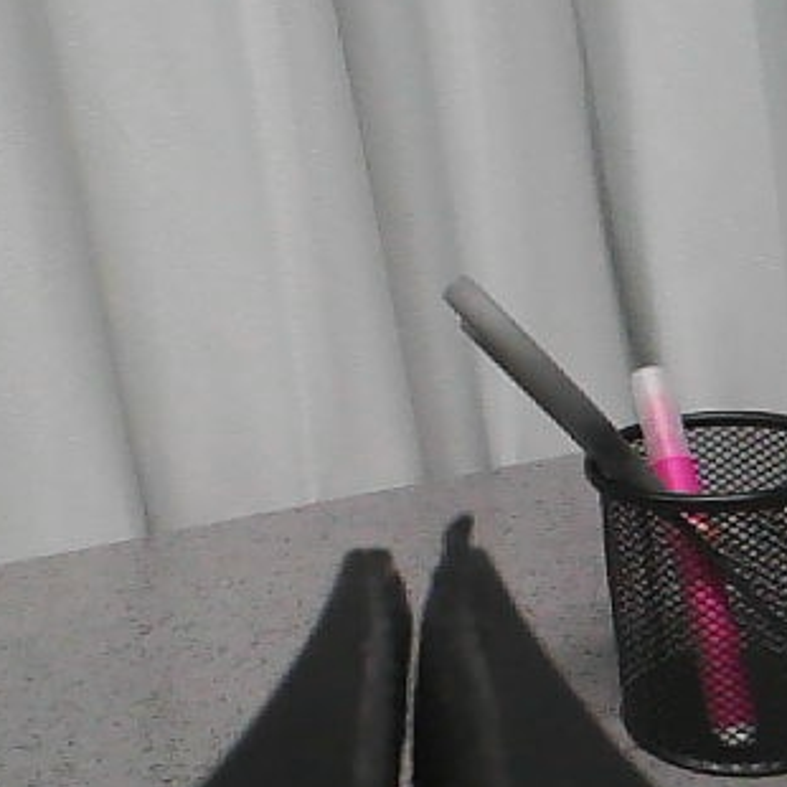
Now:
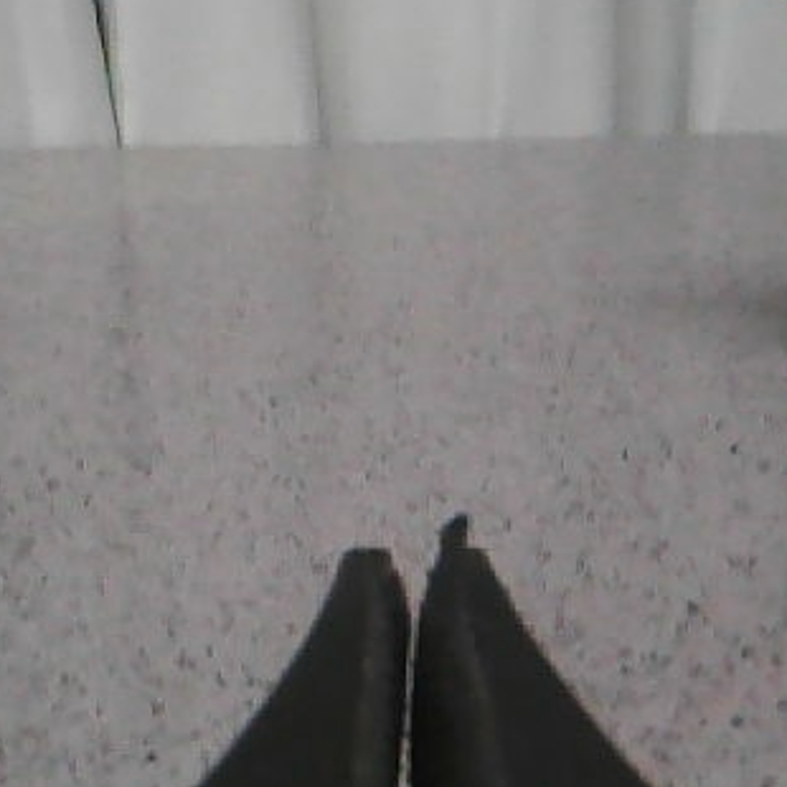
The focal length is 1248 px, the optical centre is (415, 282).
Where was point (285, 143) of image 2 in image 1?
[113, 538]
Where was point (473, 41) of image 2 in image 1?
[280, 416]
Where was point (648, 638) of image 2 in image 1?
out of view
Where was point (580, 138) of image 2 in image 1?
[394, 487]
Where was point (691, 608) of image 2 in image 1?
out of view
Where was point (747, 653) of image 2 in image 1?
out of view
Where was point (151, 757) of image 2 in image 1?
out of view
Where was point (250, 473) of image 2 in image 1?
out of view
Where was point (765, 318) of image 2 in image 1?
hidden
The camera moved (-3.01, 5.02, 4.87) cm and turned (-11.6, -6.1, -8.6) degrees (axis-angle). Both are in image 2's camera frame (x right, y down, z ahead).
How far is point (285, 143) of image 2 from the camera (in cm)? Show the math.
Same point in image 1: (113, 538)
Lens distortion: small
Without the rotation = (113, 538) rotated by (11.6, 6.1, 8.6) degrees = (240, 244)
Disparity in y = 244 - 143 = 101 px
Pixels from centre = 244 - 282 = -38 px
Depth = (focal length * move down - pixels from centre * move ahead) / disparity = (1248 * 5.02 - (-38) * 4.87) / 101 = (6264.96 - (-185.06)) / 101 = 6450.02 / 101 = 63.9 cm
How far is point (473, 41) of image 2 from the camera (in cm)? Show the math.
Same point in image 1: (280, 416)
Lens distortion: small
Without the rotation = (280, 416) rotated by (11.6, 6.1, 8.6) degrees = (414, 151)
Disparity in y = 151 - 41 = 110 px
Pixels from centre = 151 - 282 = -131 px
Depth = (focal length * move down - pixels from centre * move ahead) / disparity = (1248 * 5.02 - (-131) * 4.87) / 110 = (6264.96 - (-637.97)) / 110 = 6902.93 / 110 = 62.8 cm
